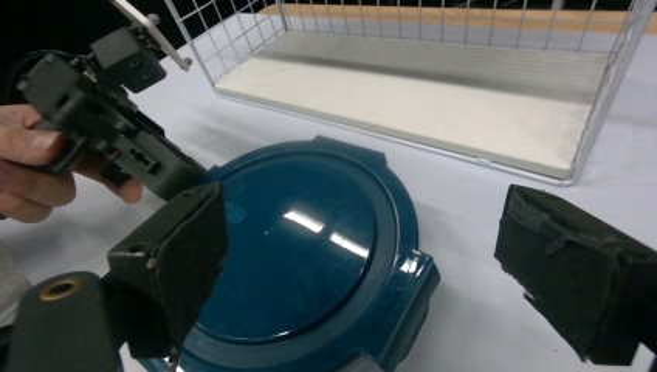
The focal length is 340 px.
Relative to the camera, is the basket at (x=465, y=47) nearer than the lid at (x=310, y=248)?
No.
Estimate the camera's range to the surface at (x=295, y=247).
About 16.5 cm.
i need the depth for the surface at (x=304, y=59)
Roughly 42.5 cm from the viewpoint.
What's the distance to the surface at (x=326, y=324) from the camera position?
It's 13.9 cm away.
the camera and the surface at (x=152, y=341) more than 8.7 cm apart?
No.
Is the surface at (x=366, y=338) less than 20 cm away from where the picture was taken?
Yes.
